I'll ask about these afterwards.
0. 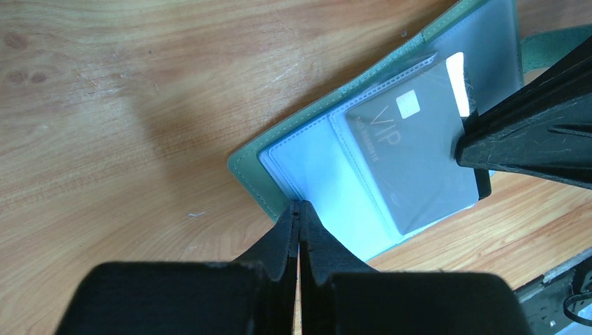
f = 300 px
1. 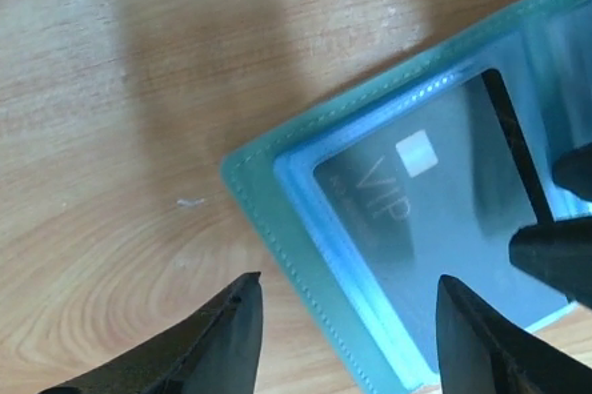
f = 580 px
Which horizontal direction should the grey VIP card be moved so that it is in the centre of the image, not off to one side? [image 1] left
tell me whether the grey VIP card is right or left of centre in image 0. right
